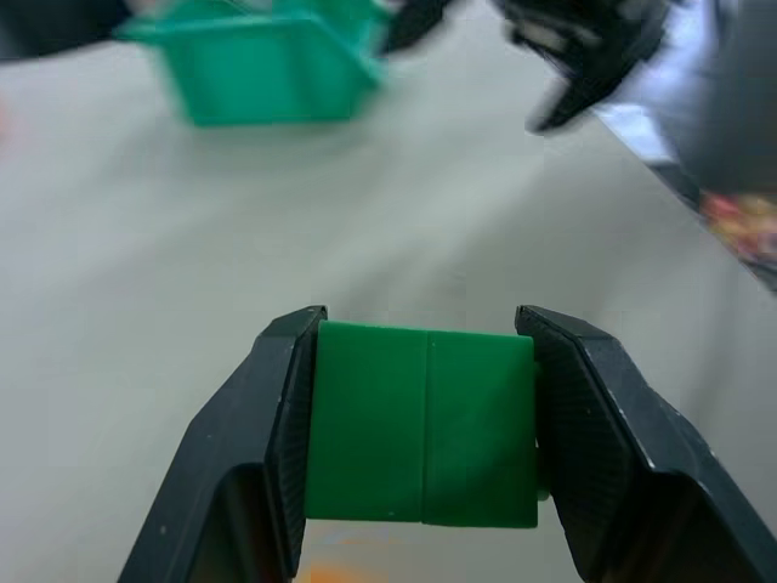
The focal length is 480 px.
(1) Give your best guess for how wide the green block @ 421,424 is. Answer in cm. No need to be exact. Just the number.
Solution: 4
